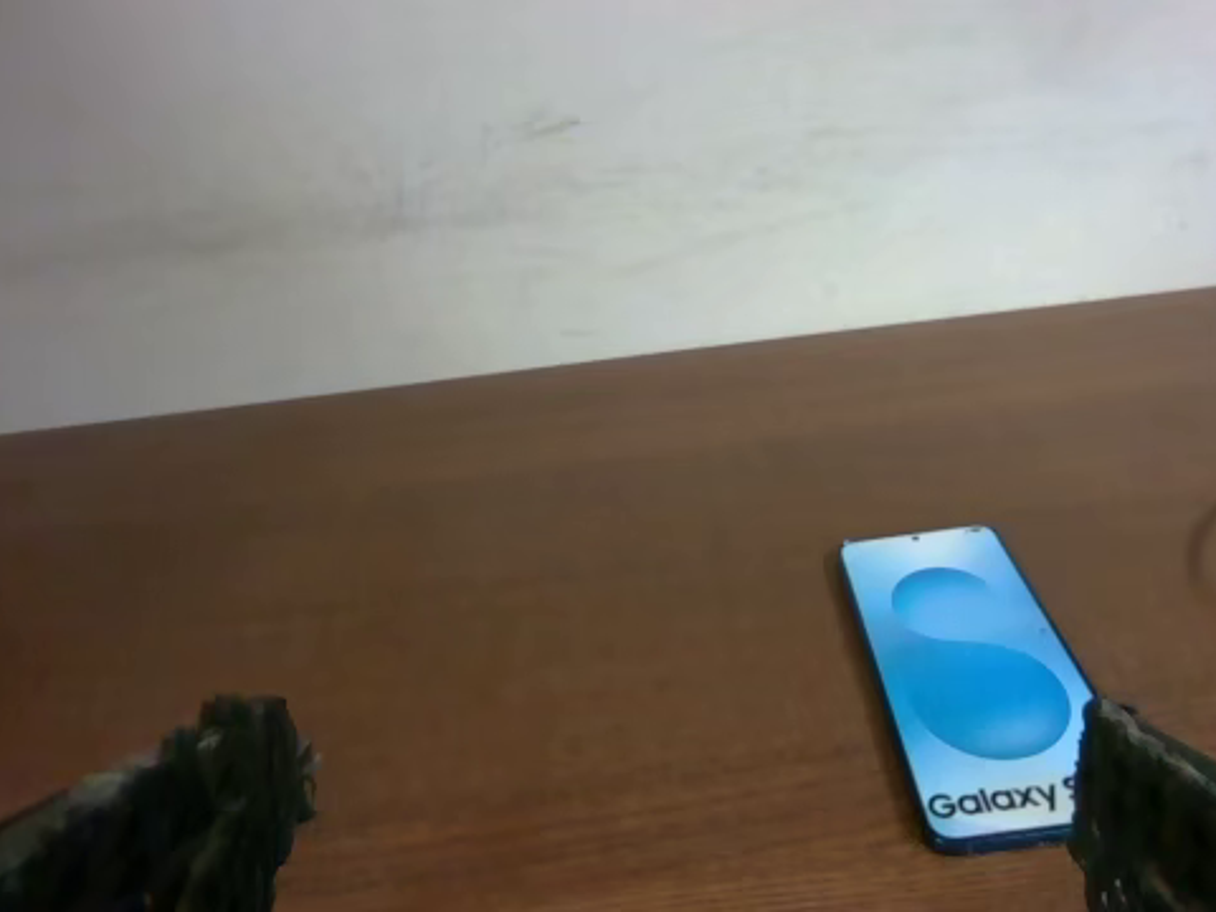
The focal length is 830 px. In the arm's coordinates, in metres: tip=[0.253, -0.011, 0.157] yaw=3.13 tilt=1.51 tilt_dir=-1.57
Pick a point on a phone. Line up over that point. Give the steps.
Phone: at (986, 687)
Spot straight below the gripper: below the picture
Offset right in the picture: about 0.088 m
Offset up in the picture: about 0.161 m
Picture right, in the arm's axes = (cos(yaw), sin(yaw)) = (cos(3.13), sin(3.13)) = (-1.000, 0.012)
Picture up, in the arm's axes = (-sin(yaw), cos(yaw)) = (-0.012, -1.000)
Move = offset right * picture right + offset up * picture up = 0.088 * (-1.000, 0.012) + 0.161 * (-0.012, -1.000) = (-0.090, -0.160) m
Target = tip + move = (0.253, -0.011) + (-0.090, -0.160) = (0.163, -0.171) m
Distance to move = sqrt((-0.090)^2 + (-0.160)^2) = 0.184 m
Lined up before moving (within 0.02 m)? 0.184 >= 0.02, so no
